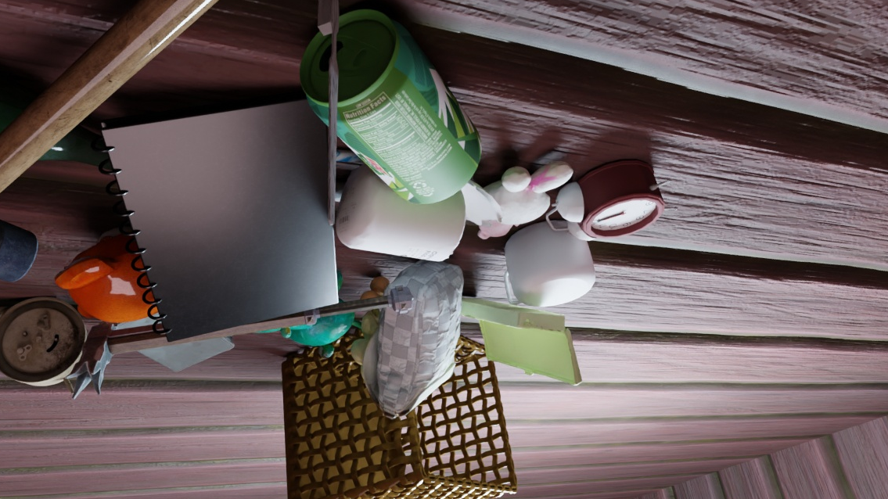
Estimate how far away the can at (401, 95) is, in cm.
52.2
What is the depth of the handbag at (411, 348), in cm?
82.6
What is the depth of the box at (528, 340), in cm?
86.0
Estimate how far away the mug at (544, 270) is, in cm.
81.2
